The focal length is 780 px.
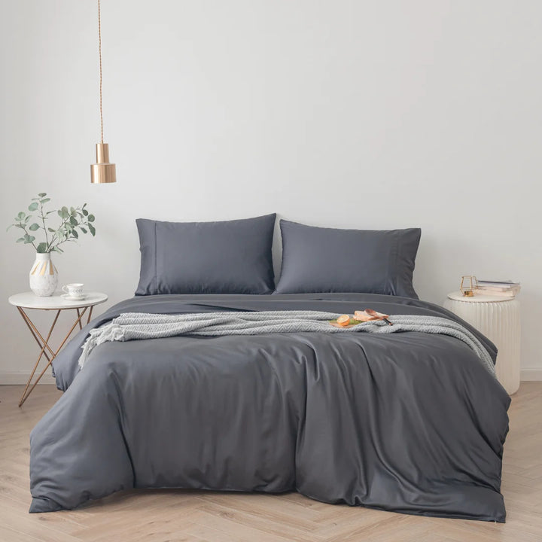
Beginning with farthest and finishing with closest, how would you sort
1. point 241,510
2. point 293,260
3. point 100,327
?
point 293,260 > point 100,327 > point 241,510

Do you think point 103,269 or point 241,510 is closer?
point 241,510

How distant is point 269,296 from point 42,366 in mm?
1714

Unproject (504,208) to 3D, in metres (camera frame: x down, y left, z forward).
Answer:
(-0.40, -1.49, 5.00)

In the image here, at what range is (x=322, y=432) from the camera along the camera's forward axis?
3.04 meters

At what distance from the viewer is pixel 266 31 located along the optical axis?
195 inches

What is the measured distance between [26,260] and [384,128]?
2.46 m

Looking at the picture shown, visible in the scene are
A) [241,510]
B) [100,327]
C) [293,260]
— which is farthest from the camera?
[293,260]

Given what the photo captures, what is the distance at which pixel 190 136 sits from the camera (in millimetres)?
5051

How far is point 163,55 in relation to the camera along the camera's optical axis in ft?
16.4

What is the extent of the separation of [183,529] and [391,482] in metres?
0.81

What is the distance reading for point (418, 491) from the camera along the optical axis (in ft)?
9.76

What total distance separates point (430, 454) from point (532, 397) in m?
1.85

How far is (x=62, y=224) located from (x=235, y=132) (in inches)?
48.7

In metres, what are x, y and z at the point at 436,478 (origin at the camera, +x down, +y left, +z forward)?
(0.80, -0.64, 3.02)

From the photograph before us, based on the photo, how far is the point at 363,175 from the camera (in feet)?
16.5

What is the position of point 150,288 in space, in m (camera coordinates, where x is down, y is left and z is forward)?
(0.11, 0.73, 4.72)

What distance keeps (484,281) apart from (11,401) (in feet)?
9.83

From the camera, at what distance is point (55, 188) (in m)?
5.05

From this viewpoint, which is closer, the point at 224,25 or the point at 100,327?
the point at 100,327

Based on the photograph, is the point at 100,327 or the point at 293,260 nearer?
the point at 100,327

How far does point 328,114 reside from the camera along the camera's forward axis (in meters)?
5.01

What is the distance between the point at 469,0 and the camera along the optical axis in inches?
192
